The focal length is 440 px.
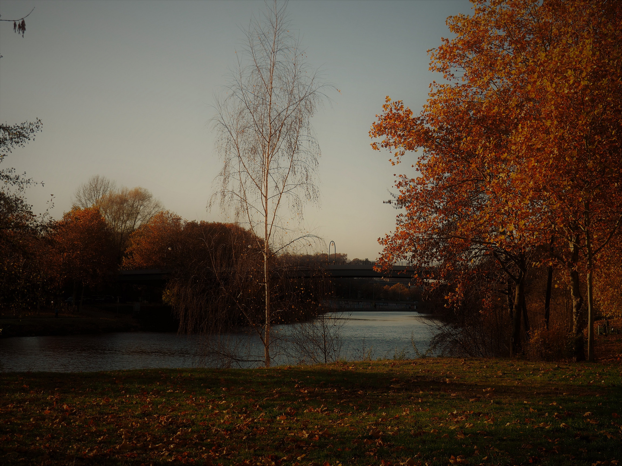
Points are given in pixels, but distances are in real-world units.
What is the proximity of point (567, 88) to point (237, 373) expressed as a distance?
1064 cm

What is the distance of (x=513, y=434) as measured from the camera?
19.6ft

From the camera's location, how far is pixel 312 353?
53.3 ft

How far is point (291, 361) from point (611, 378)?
12.6 m

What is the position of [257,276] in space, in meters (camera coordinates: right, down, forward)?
(-1.75, 1.43, 14.23)

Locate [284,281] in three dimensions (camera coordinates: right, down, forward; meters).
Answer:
(-0.91, 1.64, 14.71)

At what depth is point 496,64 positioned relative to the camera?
13109 millimetres

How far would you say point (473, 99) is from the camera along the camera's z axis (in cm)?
1452

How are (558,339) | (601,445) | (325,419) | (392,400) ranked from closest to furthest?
(601,445), (325,419), (392,400), (558,339)

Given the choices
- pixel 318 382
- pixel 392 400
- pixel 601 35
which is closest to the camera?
pixel 392 400

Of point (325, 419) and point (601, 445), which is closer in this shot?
point (601, 445)

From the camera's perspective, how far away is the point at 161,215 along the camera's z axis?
59938 millimetres

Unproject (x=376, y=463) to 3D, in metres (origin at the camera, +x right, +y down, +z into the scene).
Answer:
(0.78, 2.73, 5.18)

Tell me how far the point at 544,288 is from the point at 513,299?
8.54 m

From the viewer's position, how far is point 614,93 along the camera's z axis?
11.2 meters

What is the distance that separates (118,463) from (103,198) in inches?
2637

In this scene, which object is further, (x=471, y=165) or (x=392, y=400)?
(x=471, y=165)

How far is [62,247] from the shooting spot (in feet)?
98.2

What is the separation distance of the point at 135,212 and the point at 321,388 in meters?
65.2

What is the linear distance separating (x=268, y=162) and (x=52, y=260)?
35658 millimetres

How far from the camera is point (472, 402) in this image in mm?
7859

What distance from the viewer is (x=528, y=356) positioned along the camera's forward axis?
15.2 metres

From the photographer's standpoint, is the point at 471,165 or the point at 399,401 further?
the point at 471,165
